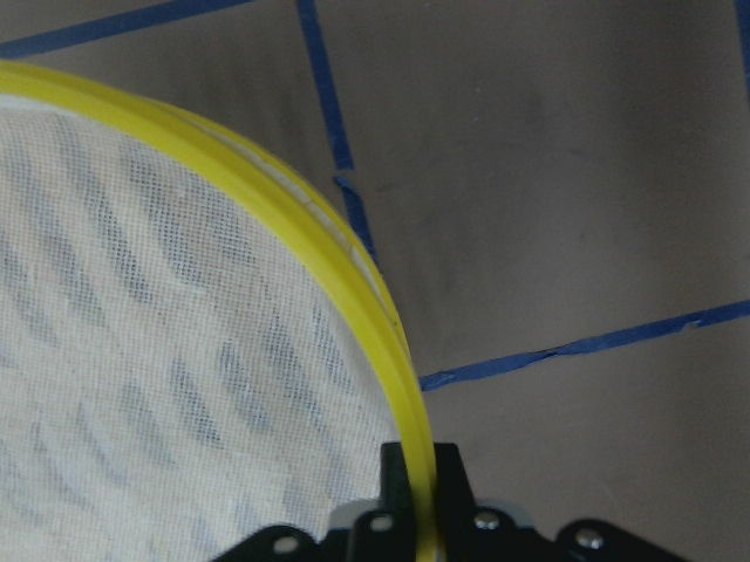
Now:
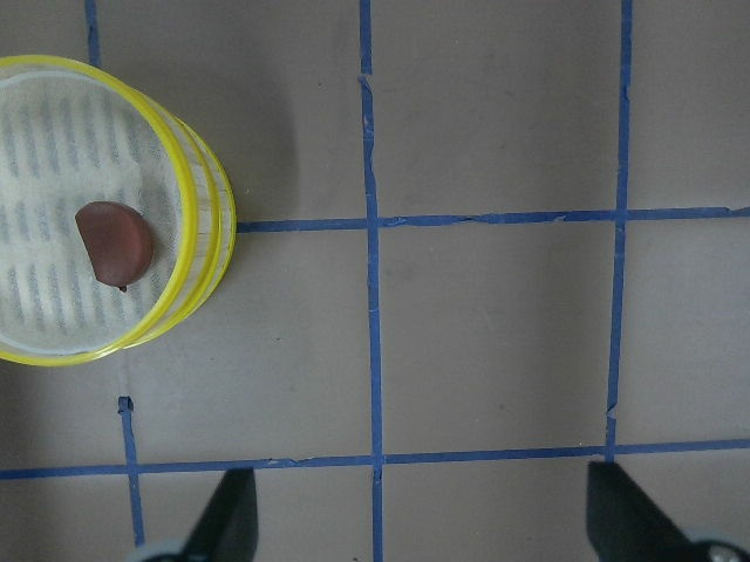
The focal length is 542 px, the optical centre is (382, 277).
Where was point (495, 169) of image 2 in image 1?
[577, 271]
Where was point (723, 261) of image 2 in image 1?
out of view
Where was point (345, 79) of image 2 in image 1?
[315, 185]
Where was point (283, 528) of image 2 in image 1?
out of view
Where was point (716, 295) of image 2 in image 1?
out of view
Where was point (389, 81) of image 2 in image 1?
[385, 174]
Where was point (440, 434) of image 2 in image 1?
out of view
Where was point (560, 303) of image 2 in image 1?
[714, 447]
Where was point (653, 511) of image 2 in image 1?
on the gripper
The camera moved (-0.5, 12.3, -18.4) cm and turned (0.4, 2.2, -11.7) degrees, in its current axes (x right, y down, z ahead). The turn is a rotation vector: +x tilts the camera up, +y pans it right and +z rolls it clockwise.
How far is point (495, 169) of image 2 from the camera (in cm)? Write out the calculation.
Same point in image 1: (577, 271)
Lens distortion: small
Without the rotation = (577, 271) rotated by (-0.4, -2.2, 11.7) degrees = (551, 312)
Parallax in y = 312 - 169 = 143 px
Pixels from centre = 312 - 277 = 35 px
Depth = (focal length * move down - pixels from centre * move ahead) / parallax = (542 * 12.3 - 35 * (-18.4)) / 143 = (6666.6 - (-644)) / 143 = 7310.6 / 143 = 51.1 cm
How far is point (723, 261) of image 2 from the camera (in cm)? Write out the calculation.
Same point in image 1: out of view, so can't triangulate
Depth ~ 53.0 cm
